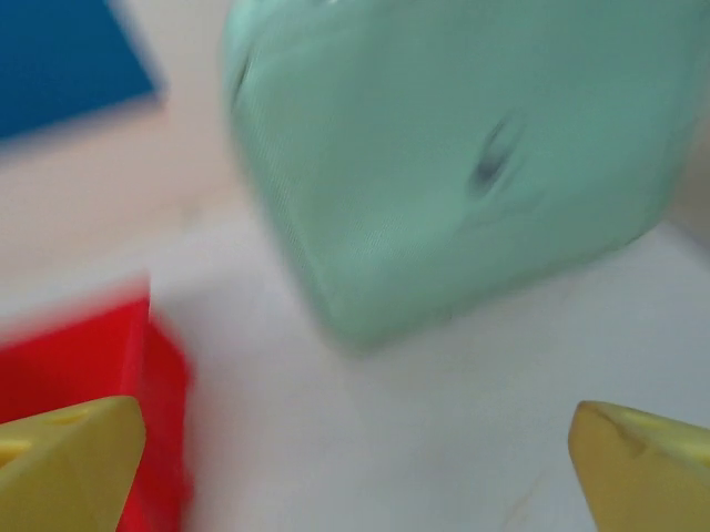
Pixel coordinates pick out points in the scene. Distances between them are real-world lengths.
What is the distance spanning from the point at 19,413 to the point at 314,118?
0.938ft

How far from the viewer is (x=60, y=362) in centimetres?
32.5

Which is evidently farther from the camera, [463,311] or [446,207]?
[463,311]

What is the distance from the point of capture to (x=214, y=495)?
0.887ft

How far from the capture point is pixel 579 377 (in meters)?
0.271

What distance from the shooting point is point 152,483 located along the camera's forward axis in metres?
0.233

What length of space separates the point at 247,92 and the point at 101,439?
14.6 cm

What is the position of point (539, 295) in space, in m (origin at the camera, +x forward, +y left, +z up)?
(0.322, -0.138, -0.022)

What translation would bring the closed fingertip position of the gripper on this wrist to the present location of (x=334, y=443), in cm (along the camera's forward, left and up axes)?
(18.3, 1.3, -8.0)

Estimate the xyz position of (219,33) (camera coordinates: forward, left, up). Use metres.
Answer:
(0.416, 0.129, 0.224)

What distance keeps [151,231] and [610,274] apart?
18.68 inches

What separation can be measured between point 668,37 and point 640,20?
0.074 ft

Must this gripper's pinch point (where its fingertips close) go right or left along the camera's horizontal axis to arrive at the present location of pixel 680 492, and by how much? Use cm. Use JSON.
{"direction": "right", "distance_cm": 4.8}

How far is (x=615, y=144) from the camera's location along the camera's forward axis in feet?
0.826

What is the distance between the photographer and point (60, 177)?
0.468 meters

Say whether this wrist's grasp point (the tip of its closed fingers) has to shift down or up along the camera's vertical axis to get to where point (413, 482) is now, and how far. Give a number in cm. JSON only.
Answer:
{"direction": "down", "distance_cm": 9.1}

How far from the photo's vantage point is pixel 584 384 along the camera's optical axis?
267mm

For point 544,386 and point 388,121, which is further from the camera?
point 544,386

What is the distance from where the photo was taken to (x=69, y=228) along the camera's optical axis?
0.507 metres

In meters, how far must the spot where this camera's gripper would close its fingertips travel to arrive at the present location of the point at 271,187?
0.147

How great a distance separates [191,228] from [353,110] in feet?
1.158

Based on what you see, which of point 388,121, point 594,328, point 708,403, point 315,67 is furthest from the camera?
point 594,328

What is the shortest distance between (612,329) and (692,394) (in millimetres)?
55

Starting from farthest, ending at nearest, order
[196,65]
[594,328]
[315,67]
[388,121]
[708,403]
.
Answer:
[196,65]
[594,328]
[708,403]
[388,121]
[315,67]

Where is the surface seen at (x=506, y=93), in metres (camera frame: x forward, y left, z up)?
(0.212, -0.075, 0.085)

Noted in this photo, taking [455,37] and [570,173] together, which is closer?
[455,37]

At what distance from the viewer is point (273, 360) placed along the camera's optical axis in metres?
0.336
